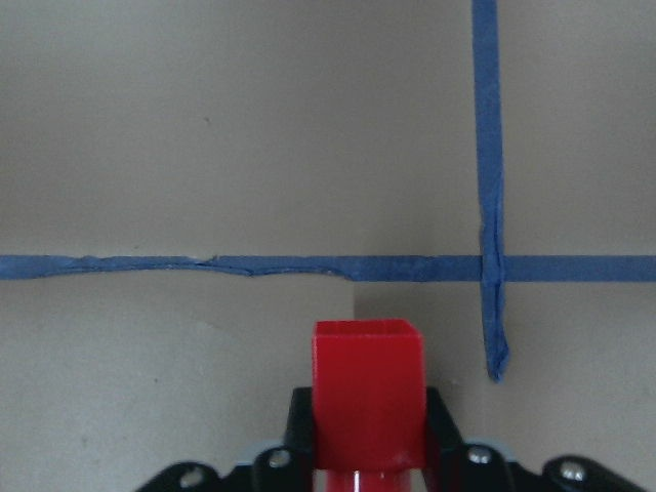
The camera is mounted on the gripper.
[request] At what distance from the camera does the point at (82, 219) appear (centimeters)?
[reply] 19.7 cm or so.
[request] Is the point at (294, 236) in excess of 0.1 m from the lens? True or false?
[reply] True.
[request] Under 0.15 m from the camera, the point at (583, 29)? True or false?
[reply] False.
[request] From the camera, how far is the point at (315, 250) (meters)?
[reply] Close to 0.192 m.
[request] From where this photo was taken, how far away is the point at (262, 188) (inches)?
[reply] Close to 7.7 in.
